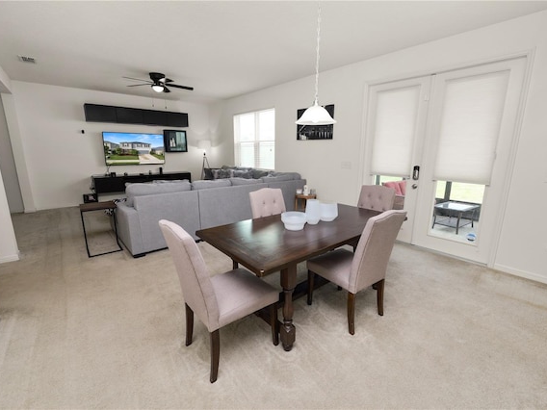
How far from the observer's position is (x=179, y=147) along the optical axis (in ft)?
23.5

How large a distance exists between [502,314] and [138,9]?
13.9 feet

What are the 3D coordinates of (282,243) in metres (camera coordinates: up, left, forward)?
(-0.27, -0.07, 1.74)

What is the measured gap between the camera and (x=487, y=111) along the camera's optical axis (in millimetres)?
2711

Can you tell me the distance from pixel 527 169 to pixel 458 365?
2.17m

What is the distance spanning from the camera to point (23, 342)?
182 cm

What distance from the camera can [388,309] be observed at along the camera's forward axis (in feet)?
7.02

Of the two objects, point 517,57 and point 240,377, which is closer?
point 240,377

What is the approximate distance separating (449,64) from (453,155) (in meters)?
1.04

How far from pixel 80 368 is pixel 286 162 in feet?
14.1

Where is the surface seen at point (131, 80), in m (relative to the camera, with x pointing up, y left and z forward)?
(2.38, 2.71, 4.92)

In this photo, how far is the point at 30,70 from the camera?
440cm

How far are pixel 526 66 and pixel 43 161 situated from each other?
8.02 metres

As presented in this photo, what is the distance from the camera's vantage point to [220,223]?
388 cm

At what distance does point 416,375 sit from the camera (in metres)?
1.51

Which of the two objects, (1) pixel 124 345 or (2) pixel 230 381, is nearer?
(2) pixel 230 381

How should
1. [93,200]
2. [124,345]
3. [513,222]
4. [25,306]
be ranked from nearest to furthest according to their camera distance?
[124,345] < [25,306] < [513,222] < [93,200]

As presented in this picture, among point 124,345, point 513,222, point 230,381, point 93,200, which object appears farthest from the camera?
point 93,200

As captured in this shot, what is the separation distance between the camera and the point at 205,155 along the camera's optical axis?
7.67 meters

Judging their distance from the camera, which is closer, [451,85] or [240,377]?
[240,377]

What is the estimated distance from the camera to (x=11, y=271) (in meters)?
2.82

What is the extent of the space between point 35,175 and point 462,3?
7.56m

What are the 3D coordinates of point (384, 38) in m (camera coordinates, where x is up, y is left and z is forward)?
(1.95, -1.30, 2.92)
